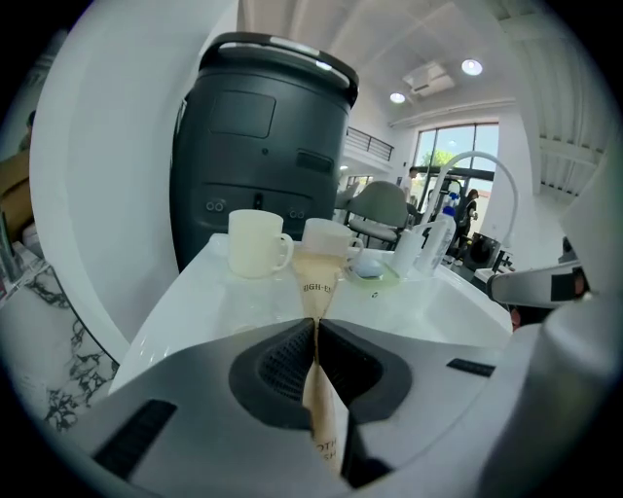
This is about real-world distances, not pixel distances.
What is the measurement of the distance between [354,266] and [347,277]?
0.03 m

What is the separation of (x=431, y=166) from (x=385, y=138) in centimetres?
218.8

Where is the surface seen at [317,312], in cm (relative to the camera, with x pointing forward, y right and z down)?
(10.6, 0.3, 5.0)

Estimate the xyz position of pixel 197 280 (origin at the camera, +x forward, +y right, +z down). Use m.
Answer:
(0.166, -0.159, 0.046)

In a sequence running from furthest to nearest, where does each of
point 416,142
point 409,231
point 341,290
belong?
1. point 416,142
2. point 409,231
3. point 341,290

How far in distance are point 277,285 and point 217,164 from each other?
13.27 inches

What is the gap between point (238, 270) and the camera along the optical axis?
8.25 inches

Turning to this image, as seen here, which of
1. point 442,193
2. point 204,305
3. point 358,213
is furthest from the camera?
point 442,193

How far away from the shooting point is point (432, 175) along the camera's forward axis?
435.8 centimetres

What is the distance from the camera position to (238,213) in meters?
0.21

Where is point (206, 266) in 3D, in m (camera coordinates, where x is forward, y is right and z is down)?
(0.198, -0.166, 0.029)

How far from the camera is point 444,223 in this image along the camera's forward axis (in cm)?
32.6

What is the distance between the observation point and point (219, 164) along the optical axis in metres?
0.30

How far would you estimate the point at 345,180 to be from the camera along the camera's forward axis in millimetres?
5784

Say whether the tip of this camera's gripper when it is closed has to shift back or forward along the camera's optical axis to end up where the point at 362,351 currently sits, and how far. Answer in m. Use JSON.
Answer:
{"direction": "back", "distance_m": 0.047}

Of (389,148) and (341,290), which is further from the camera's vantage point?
(389,148)

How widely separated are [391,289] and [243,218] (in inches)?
13.34

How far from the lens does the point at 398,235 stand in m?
1.12

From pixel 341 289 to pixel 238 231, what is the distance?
0.20 metres

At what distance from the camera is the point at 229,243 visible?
0.665ft

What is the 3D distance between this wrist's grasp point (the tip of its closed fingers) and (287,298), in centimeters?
12.0

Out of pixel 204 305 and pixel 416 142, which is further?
pixel 416 142

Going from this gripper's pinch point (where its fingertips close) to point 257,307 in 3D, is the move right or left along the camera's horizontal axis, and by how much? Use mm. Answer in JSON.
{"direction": "left", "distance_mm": 86}

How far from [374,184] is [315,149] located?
2.196ft

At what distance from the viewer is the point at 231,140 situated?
0.29 metres

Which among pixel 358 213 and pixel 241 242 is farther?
pixel 358 213

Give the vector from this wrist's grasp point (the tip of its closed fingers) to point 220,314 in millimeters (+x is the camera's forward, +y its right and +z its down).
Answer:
(30, -113, 23)
